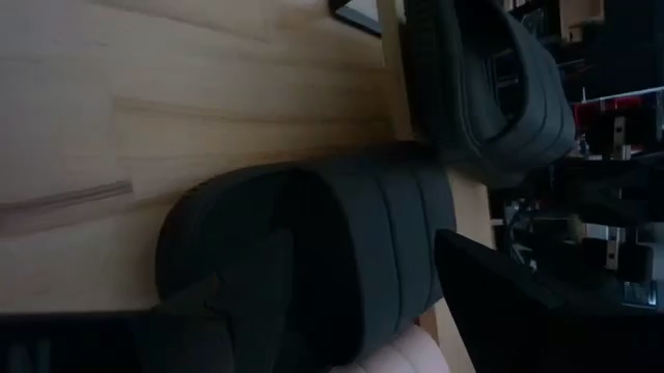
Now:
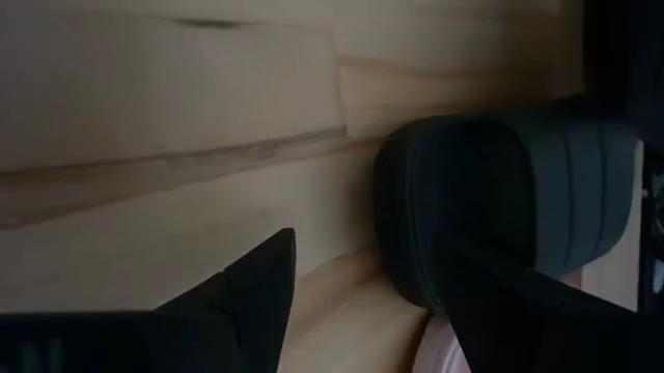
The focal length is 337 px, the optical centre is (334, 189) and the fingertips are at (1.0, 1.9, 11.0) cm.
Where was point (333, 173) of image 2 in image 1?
[114, 237]
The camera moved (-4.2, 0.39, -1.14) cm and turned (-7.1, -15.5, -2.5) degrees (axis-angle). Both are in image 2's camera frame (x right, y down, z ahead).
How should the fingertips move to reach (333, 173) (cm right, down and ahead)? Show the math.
Same point in image 1: (114, 237)
Lens distortion: small
Corrected for the turn = (114, 237) rotated by (7.1, 15.5, 2.5) degrees = (227, 185)
Shift in x = 227 - 333 = -106 px
Pixels from centre = 227 - 334 = -107 px
Depth = (focal length * move right - pixels from centre * move ahead) / shift = (337 * (-4.2) - (-107) * (-1.14)) / (-106) = (-1415.4 - 121.98) / (-106) = -1537.38 / (-106) = 14.5 cm
Right of the camera = (x - centre x) * depth / focal length = (333 - 334) * 14.5 / 337 = 0.0 cm
Down from the camera = (y - centre y) * depth / focal length = (173 - 189) * 14.5 / 337 = -0.7 cm
From the fingertips = (right, down, depth) - fingertips = (0.0, -0.7, 14.5) - (1.0, 1.9, 11.0) = (-1.0, -2.6, 3.5) cm
Would closing now pinch that exact spot? no
